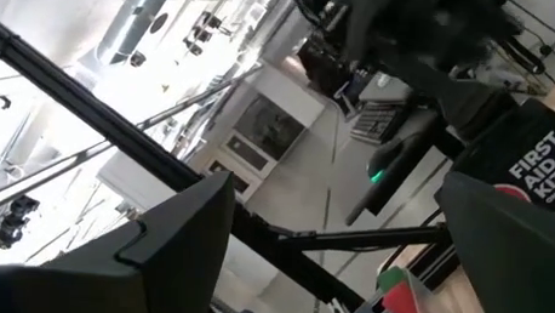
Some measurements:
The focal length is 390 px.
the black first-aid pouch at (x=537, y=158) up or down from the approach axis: Down.
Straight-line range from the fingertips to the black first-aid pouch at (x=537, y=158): 428 millimetres.
